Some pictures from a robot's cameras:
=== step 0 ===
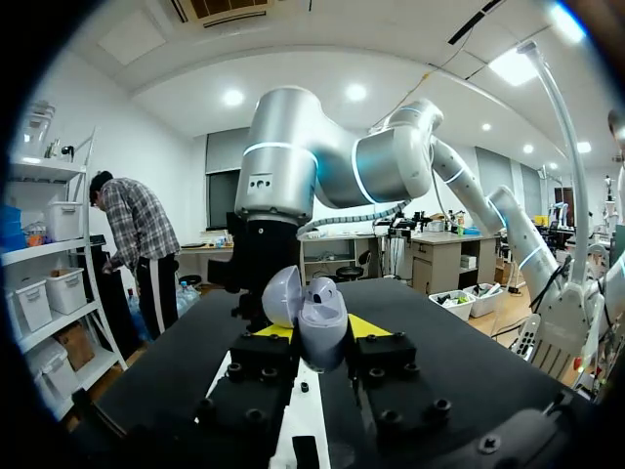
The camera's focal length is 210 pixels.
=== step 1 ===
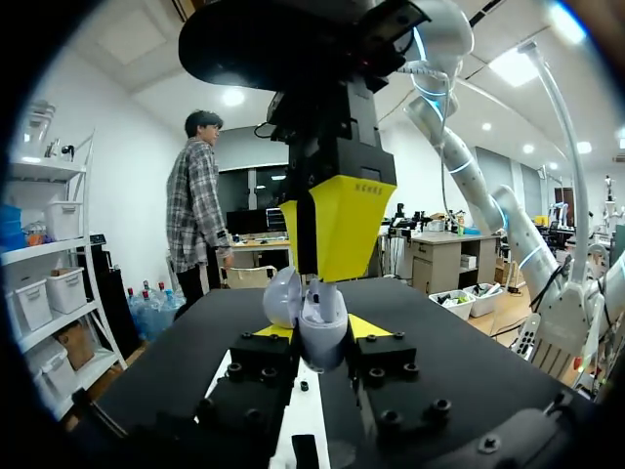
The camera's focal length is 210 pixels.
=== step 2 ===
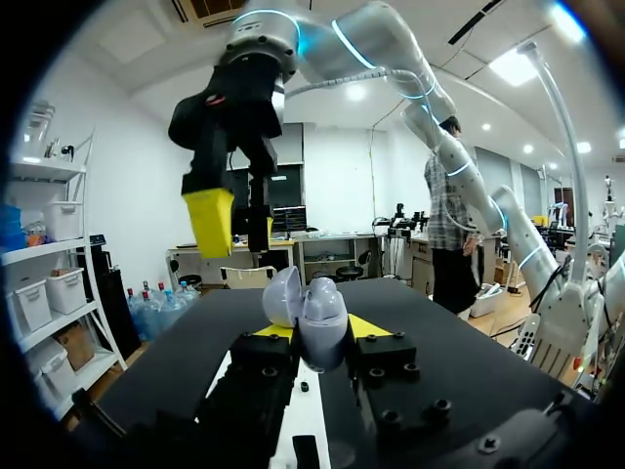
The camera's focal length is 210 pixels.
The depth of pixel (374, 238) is 9 ft.
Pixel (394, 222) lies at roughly 7 ft from the camera.
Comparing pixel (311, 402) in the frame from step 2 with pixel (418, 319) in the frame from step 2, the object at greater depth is pixel (418, 319) in the frame from step 2.
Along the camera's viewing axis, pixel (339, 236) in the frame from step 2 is 8 ft out.
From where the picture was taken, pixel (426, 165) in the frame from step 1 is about 9 ft away.
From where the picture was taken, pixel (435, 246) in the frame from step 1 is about 5 ft away.
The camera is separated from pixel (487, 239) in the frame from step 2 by 5 ft.
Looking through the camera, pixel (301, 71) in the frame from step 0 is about 5 ft away.
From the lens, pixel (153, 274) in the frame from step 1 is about 6 ft away.
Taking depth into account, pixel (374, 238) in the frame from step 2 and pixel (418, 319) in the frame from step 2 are 8 ft apart.
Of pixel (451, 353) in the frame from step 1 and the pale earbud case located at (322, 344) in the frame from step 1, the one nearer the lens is the pale earbud case located at (322, 344) in the frame from step 1.
